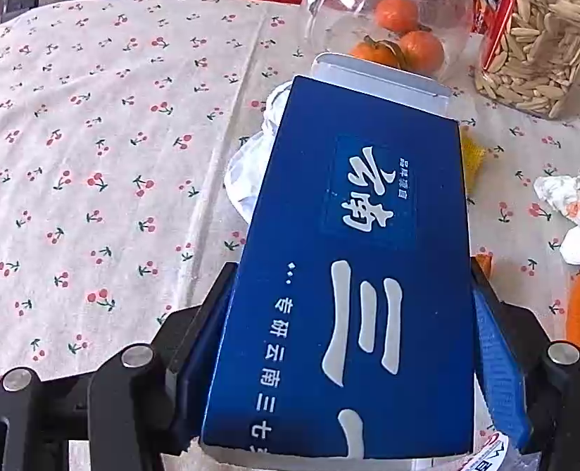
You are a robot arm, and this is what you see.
Query: Which of these two is further from the camera: the surface at (155, 70), the blue carton box located at (352, 262)?
Result: The surface at (155, 70).
Query: Which of these two is further from the camera: the surface at (301, 287), the surface at (10, 99)?
Result: The surface at (10, 99).
Query: Which of these two is further from the camera: the surface at (500, 203), the surface at (265, 220)?
Result: The surface at (500, 203).
Query: depth of the surface at (86, 397)
Round it.
Result: Around 8 centimetres.
Query: The surface at (202, 393) — depth? Round it.
Result: Around 9 centimetres.
Query: Estimate the real-world distance between the surface at (265, 220) and the blue carton box located at (352, 262). Round it.
Result: Around 2 centimetres.
